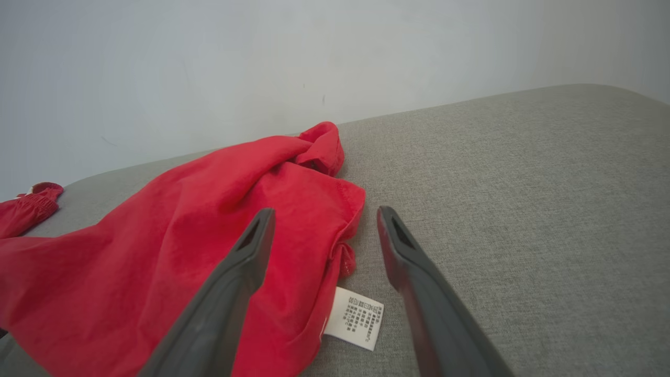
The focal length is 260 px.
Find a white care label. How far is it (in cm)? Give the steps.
Position in the image: (354, 318)
Edges: (347, 341), (363, 295)
Span in pixels = √((363 − 347)² + (341 − 295)²) = 49 px
Real span ≈ 2.6 cm
Depth = focal length × real span / span in pixels = 260 × 2.6 / 49 = 13.8 cm
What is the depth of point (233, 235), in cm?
17.2
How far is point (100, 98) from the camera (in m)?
0.553
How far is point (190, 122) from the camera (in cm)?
57.4
